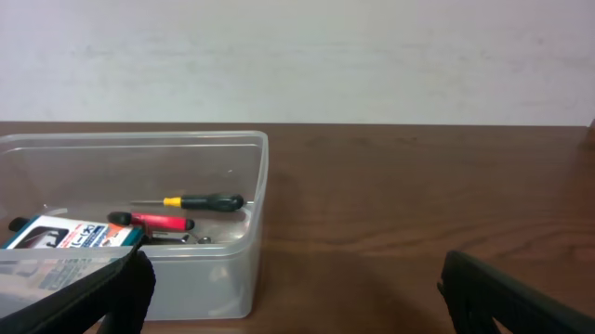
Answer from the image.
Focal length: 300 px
Prompt: Tell me the sideways distance I'd have to cover to line up with the screwdriver at 216,202. Round it. Answer in a sentence.
Response: It comes to 10 cm to the left.

Prompt: Is the container at 72,174 further left than the gripper is?
Response: Yes.

Prompt: gripper pushed 10 cm where it points... still short of the screwdriver at 216,202?
Response: Yes.

